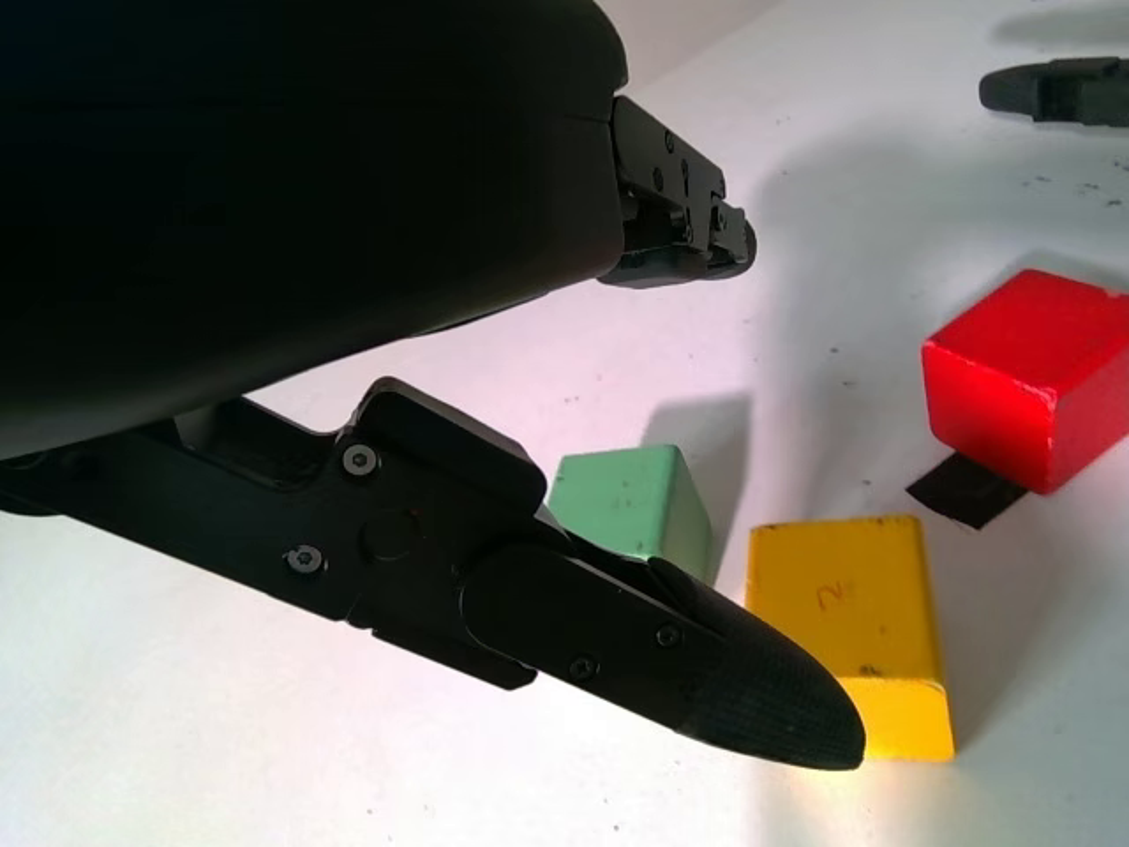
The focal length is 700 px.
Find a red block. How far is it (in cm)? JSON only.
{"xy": [1029, 371], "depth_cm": 20.6}
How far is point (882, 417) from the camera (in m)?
0.276
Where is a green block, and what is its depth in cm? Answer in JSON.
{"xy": [632, 502], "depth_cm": 22.7}
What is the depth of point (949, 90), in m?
0.395
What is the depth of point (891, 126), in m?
0.397
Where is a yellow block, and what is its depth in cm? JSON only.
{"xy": [840, 586], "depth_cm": 18.2}
